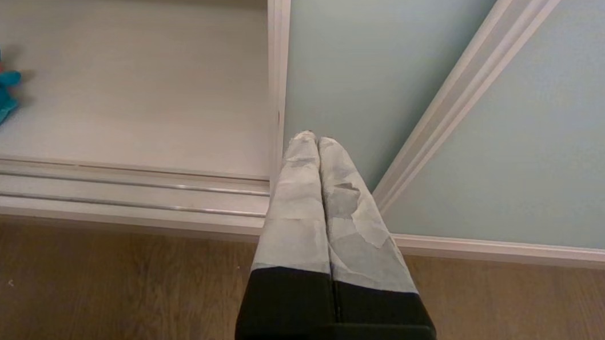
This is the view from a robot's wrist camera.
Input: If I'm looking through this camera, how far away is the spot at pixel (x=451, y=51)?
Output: 12.6 inches
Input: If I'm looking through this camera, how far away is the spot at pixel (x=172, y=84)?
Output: 30.1 inches
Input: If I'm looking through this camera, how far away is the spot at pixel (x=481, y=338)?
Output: 27.5 inches
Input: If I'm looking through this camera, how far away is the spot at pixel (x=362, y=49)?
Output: 12.7 inches
